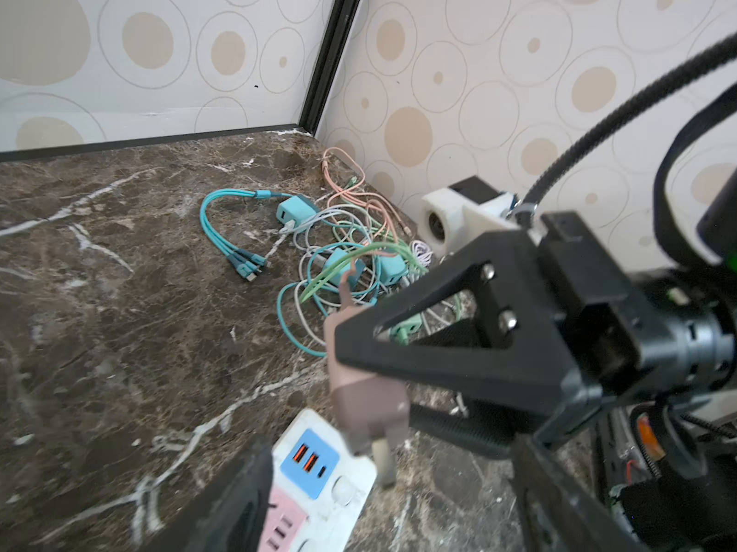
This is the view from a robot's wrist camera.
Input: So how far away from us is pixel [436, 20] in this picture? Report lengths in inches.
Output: Roughly 20.4 inches.
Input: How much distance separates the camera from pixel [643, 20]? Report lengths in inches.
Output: I'd say 15.5 inches.
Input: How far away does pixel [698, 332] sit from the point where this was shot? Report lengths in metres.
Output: The camera is 0.109 metres from pixel [698, 332].
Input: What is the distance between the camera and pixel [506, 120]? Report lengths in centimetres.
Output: Approximately 52.3 centimetres.
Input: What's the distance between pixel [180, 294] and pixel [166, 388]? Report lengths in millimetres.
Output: My estimate is 88 millimetres.
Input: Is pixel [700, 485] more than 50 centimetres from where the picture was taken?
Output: No
